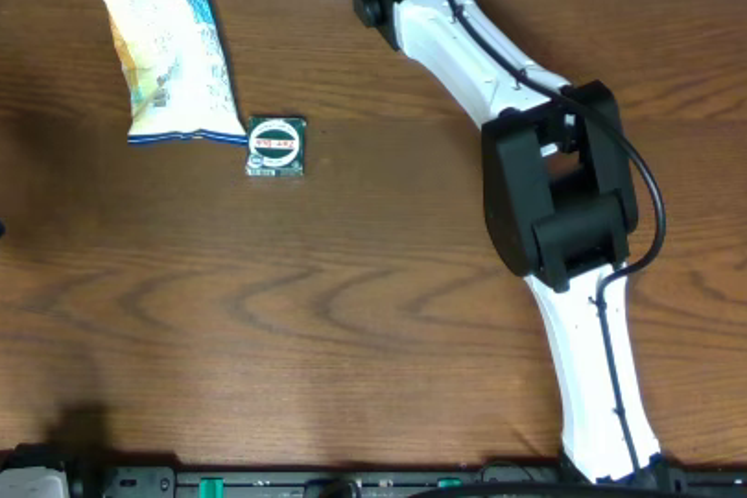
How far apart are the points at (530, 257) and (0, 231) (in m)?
0.374
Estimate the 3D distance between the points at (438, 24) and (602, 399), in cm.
31.8
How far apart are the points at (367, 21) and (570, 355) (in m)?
0.324
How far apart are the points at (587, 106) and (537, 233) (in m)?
0.093
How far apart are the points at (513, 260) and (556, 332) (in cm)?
7.6
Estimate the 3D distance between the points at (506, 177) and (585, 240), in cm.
7.9
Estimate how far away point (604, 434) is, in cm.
66.0
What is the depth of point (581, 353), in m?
0.632
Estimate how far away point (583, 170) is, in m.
0.615
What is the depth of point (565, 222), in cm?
59.1
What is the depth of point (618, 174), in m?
0.587
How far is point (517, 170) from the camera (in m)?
0.568
